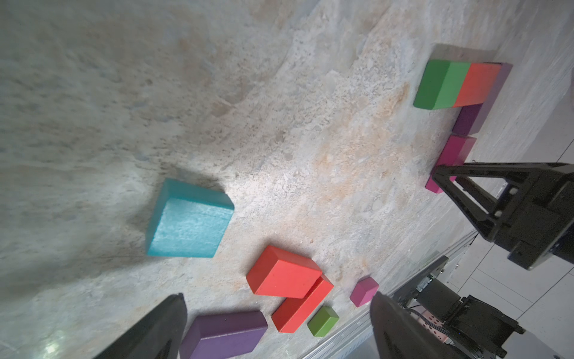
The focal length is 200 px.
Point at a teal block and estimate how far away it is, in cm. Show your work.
Pixel: (192, 214)
Edge pixels: (180, 256), (199, 187)
Apparent size = sqrt((199 - 180)**2 + (256 - 187)**2) = 72 px
True size ~ 3.1 cm
Distance from the camera = focal length * true size / apparent size = 200 * 3.1 / 72 = 8.6 cm
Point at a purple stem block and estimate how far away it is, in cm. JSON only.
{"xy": [222, 335], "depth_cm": 13.6}
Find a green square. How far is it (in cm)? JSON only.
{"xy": [445, 74], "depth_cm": 13.5}
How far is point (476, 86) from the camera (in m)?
0.16
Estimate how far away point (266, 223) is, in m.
0.13
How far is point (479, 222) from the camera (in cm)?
19.7
